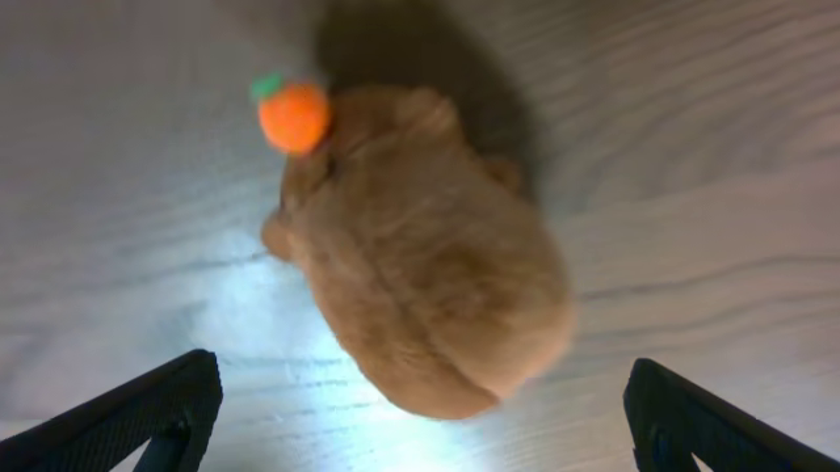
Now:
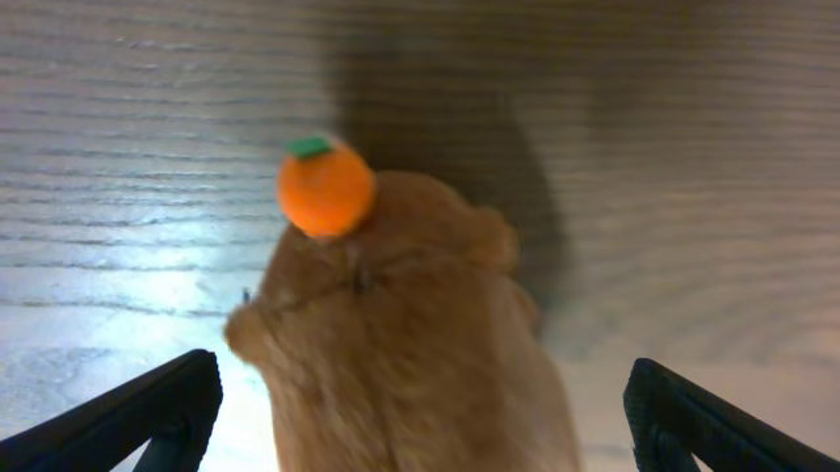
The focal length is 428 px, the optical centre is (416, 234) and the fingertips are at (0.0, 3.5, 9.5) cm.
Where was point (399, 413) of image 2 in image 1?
[380, 247]
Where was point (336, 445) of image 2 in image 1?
[343, 281]
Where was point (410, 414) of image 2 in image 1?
[387, 246]
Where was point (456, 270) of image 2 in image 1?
[403, 143]
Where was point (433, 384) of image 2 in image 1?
[399, 222]
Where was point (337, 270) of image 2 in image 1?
[320, 169]
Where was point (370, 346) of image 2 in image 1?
[351, 211]
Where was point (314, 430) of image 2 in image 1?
[327, 278]
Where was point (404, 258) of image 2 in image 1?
[363, 144]
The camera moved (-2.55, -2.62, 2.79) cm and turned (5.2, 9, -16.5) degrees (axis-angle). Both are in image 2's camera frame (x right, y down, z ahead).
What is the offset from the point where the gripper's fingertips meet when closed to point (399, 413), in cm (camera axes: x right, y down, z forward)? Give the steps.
In image 1: (380, 247)
Lens distortion: small
With the camera's turn undone = (380, 247) rotated by (-5.2, -9, 16.5) degrees = (303, 265)
Shift in y = 265 - 413 = -148 px
Pixels from centre = 265 - 234 = 31 px
Depth = (focal length × move down - pixels from centre × move ahead) / shift = (428 × (-2.62) - 31 × 2.79) / (-148) = (-1121.36 - 86.49) / (-148) = -1207.85 / (-148) = 8.2 cm
Right of the camera = (x - centre x) × depth / focal length = (399 - 416) × 8.2 / 428 = -0.3 cm
Down from the camera = (y - centre y) × depth / focal length = (413 - 234) × 8.2 / 428 = 3.4 cm
From the fingertips = (right, down, depth) - fingertips = (-0.3, 3.4, 8.2) - (0.0, 3.5, 9.5) = (-0.3, -0.1, -1.3) cm
Is that point where the fingertips would close? yes
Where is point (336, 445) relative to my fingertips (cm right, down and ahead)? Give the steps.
In image 1: (343, 281)
Lens distortion: small
With the camera's turn undone = (343, 281) rotated by (-5.2, -9, 16.5) degrees = (254, 289)
Shift in y = 289 - 445 = -156 px
Pixels from centre = 289 - 234 = 55 px
Depth = (focal length × move down - pixels from centre × move ahead) / shift = (428 × (-2.62) - 55 × 2.79) / (-156) = (-1121.36 - 153.45) / (-156) = -1274.81 / (-156) = 8.2 cm
Right of the camera = (x - centre x) × depth / focal length = (336 - 416) × 8.2 / 428 = -1.5 cm
Down from the camera = (y - centre y) × depth / focal length = (445 - 234) × 8.2 / 428 = 4.0 cm
From the fingertips = (right, down, depth) - fingertips = (-1.5, 4.0, 8.2) - (0.0, 3.5, 9.5) = (-1.5, 0.5, -1.3) cm
Is that point where the fingertips would close? yes
